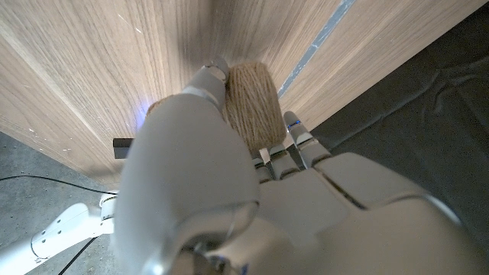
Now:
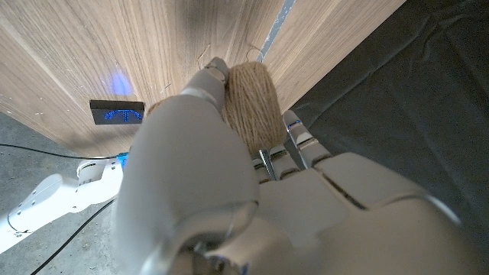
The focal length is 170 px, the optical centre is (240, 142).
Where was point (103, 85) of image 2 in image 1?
[127, 127]
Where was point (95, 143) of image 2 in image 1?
[111, 171]
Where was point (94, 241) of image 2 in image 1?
[99, 266]
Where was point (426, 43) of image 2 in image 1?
[437, 97]
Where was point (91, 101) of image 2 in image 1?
[114, 139]
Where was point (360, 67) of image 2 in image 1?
[370, 110]
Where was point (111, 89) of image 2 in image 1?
[134, 130]
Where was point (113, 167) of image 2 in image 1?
hidden
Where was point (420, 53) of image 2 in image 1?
[432, 105]
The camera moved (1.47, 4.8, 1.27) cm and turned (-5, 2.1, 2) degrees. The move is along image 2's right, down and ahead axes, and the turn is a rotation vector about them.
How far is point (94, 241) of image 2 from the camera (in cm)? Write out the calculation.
Same point in image 1: (99, 266)
Lens distortion: small, but non-square pixels can throw off triangulation
Depth by eye ≈ 70.1 cm
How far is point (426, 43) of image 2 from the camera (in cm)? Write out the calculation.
Same point in image 1: (437, 97)
Lens distortion: small, but non-square pixels can throw off triangulation
Depth by eye ≈ 31.4 cm
